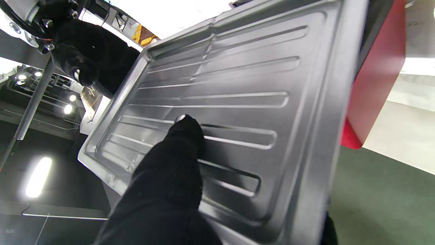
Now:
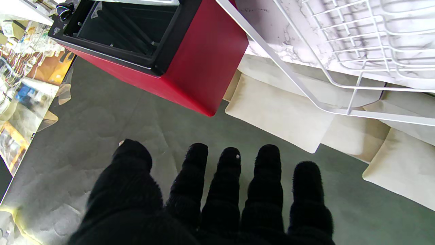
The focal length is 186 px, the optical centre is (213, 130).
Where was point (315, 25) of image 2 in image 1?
out of view
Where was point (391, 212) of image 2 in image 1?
out of view
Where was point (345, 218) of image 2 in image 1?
out of view
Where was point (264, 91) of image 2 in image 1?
[401, 113]
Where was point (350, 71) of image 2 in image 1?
out of view
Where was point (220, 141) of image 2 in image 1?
[336, 173]
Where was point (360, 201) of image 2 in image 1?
out of view
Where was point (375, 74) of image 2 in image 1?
out of view
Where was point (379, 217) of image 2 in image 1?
out of view
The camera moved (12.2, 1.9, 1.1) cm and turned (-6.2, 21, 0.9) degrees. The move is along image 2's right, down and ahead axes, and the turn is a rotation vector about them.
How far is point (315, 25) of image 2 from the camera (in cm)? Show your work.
Same point in image 1: out of view, so can't triangulate
Depth by eye ≈ 29.6 cm
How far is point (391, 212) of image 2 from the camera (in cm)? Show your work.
Same point in image 1: out of view, so can't triangulate
Depth by eye ≈ 43.6 cm
